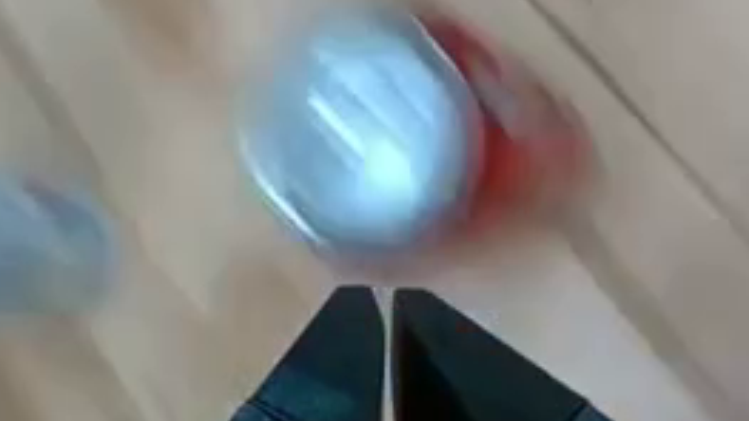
Judging by the image, how wide do you think the red cola can at 411,137 is?
=> Around 63 millimeters, I'd say.
